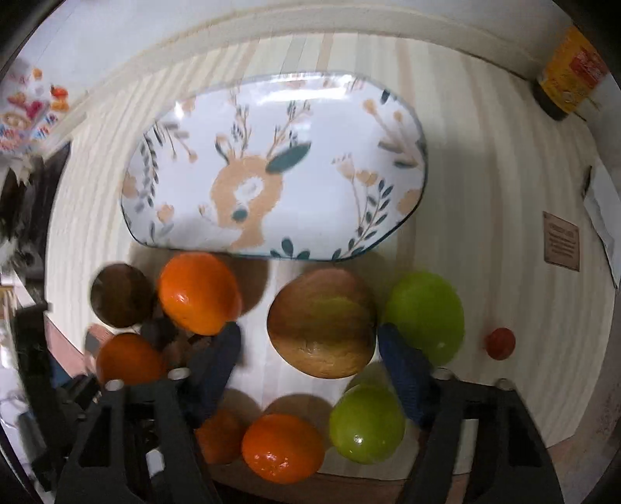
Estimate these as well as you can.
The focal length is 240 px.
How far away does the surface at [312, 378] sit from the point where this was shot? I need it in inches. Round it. ~7 in.
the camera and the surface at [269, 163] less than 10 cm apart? No.
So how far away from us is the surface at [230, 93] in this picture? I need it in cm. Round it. ~17 cm.
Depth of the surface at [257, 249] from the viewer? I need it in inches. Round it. ~6 in.
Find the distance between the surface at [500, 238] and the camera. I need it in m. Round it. ~0.15 m.
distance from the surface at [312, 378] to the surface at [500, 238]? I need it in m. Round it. ~0.19 m.
